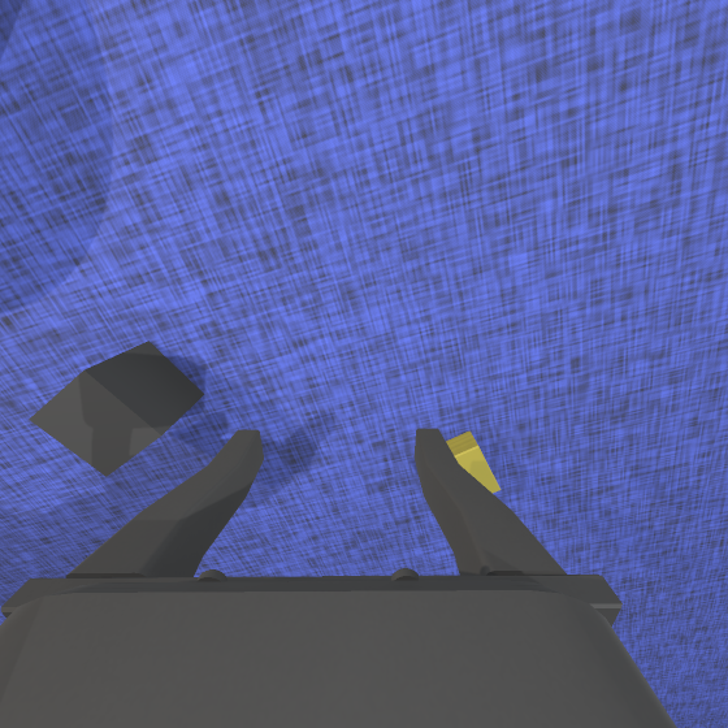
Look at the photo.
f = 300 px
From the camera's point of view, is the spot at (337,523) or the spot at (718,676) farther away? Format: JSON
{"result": "spot at (718,676)"}

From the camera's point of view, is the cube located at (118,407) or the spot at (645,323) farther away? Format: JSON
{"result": "spot at (645,323)"}

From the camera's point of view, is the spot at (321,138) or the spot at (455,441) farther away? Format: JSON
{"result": "spot at (455,441)"}

